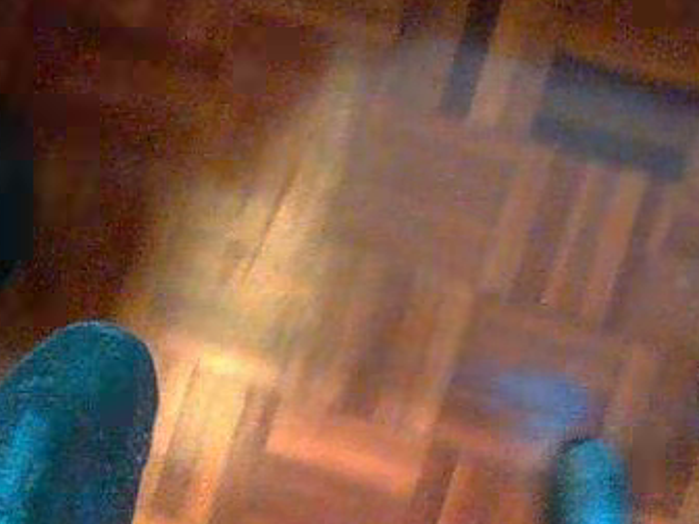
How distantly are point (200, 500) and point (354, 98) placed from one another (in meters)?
0.344

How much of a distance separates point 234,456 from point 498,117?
0.341 metres

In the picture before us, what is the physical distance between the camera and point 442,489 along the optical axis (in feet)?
2.109

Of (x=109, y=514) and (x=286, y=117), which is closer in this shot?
(x=109, y=514)

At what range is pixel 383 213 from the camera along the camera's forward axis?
2.196 ft

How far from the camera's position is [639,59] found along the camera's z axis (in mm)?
665

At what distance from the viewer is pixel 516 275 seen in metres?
0.655

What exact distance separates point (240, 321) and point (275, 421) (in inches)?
3.33

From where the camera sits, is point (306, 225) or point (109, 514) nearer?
point (109, 514)

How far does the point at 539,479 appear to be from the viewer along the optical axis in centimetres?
63.5

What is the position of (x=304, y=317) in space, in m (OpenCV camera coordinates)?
(-0.036, 0.045, 0.668)

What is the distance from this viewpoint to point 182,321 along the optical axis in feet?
2.223

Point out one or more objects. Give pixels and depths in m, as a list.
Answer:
- parquet floor (387, 138): 0.675 m

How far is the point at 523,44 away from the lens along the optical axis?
67.4 centimetres

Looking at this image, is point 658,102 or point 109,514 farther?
point 658,102

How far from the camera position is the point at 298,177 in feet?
2.229

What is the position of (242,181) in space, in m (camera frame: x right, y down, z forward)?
(-0.086, -0.063, 0.684)

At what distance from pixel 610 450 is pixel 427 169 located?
0.261m
